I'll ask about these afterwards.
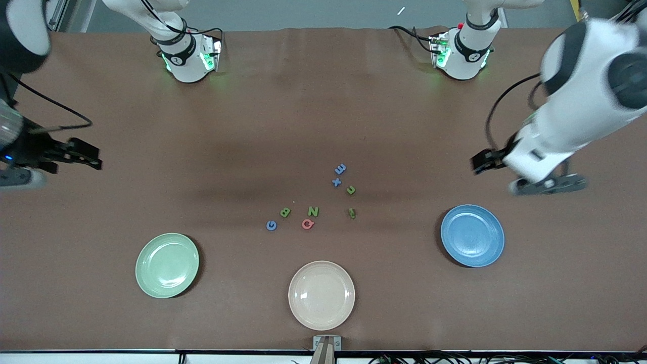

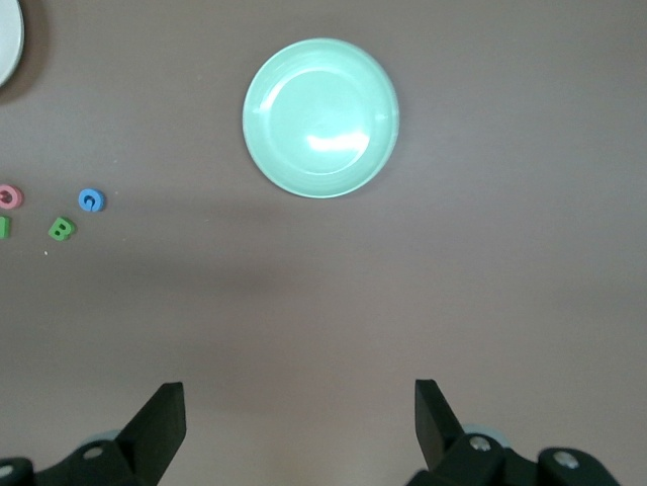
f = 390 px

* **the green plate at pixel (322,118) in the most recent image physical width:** 201 mm
